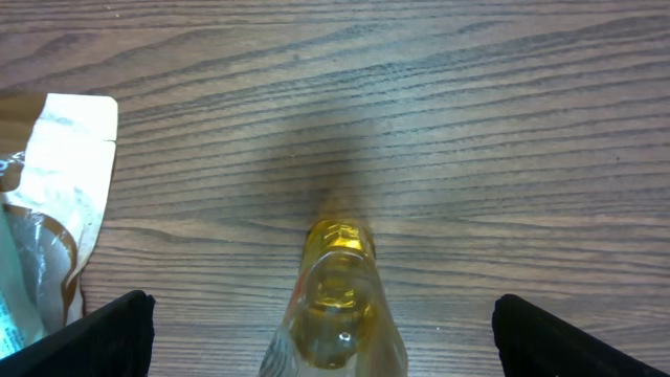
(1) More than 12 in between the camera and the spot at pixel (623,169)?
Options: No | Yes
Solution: No
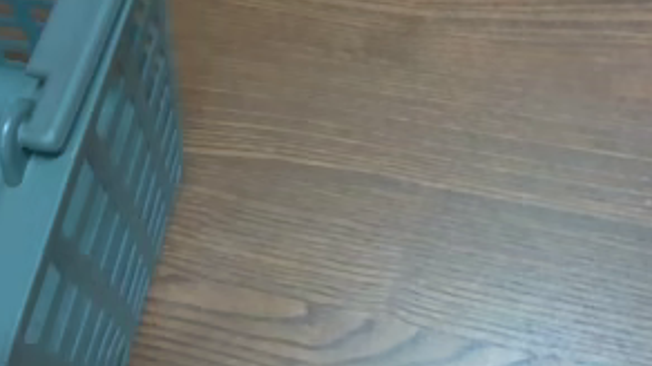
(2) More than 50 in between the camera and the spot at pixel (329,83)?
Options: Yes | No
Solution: No
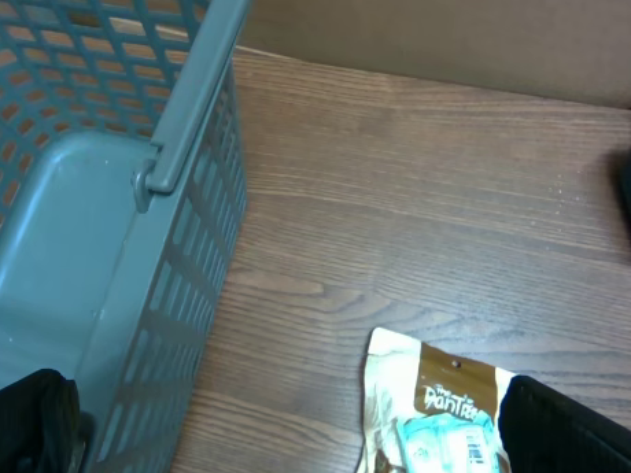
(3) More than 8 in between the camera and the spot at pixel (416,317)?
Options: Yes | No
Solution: Yes
